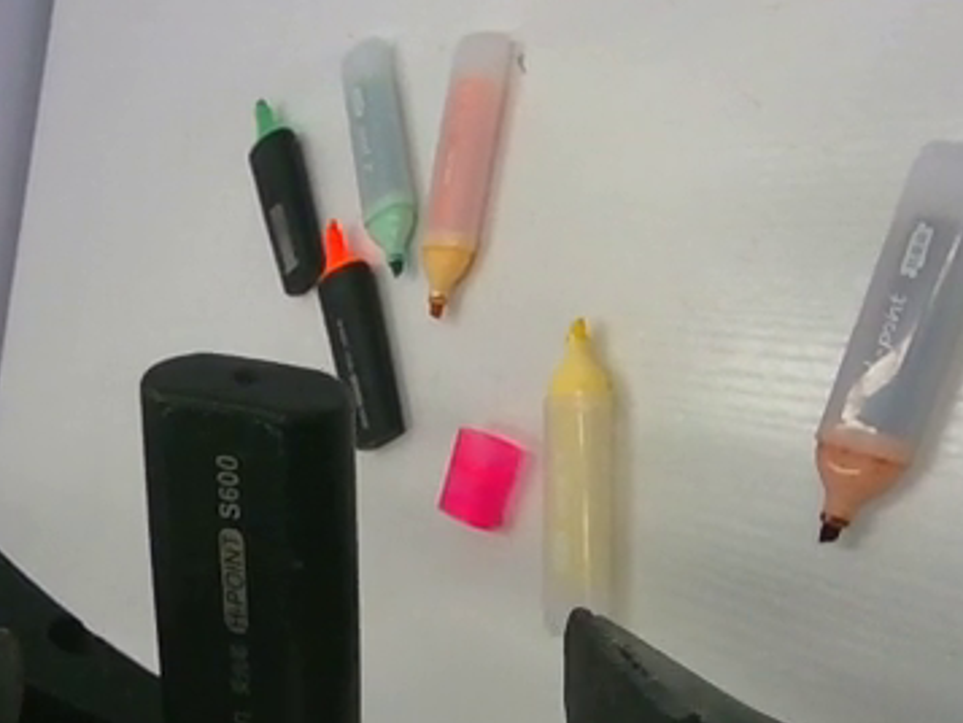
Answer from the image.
1. What lateral offset separates the yellow highlighter near x=581, y=389 from the gripper's fingertips in centimetres?
8.7 cm right
2. Along the line the hand is pointing, how far ahead of the fingertips does the cap near x=486, y=465 lie in centimetres?
16.6 cm
3. Please say if the cap near x=486, y=465 is on the left or right of the tool.
right
4. Work out how far left or right the black cylindrical highlighter barrel near x=354, y=311 is from the claw. In centimetres, please.
1.8 cm right
5. How far forward along the gripper's pointing direction does the yellow highlighter near x=581, y=389 sit relative to the gripper's fingertips in centimetres?
16.3 cm
6. What's the remaining forward stroke to the black cylindrical highlighter barrel near x=354, y=311 in centimetres?
25.0 cm
